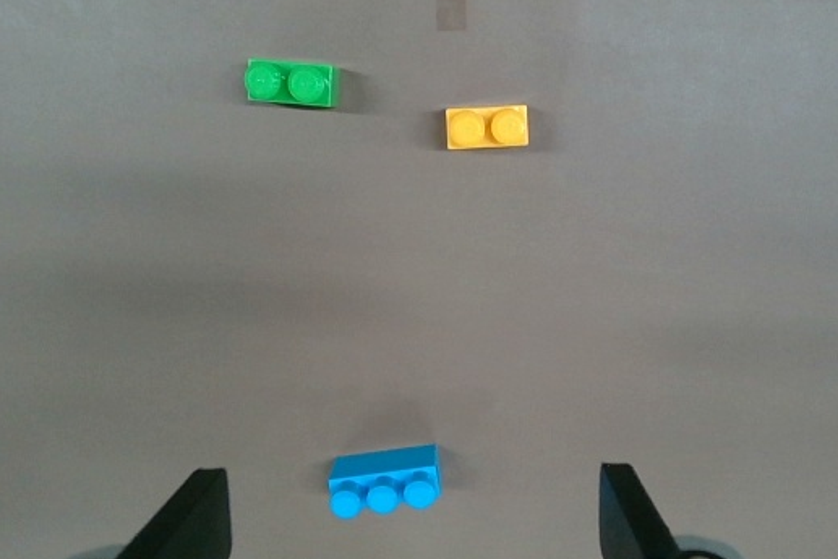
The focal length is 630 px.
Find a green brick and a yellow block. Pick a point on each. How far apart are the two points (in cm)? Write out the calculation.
Green brick: pixel (292, 83), depth ≈ 46.8 cm
Yellow block: pixel (472, 127), depth ≈ 48.0 cm
Difference in the image plane ≈ 13.8 cm
Depth difference = 48.0 - 46.8 = 1.2 cm
Straight-line distance = √(difference in the image plane² + depth difference²) = √(13.8² + 1.2²) = 13.9 cm
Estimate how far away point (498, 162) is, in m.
0.525
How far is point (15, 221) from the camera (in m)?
0.527
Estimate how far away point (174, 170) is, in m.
0.521
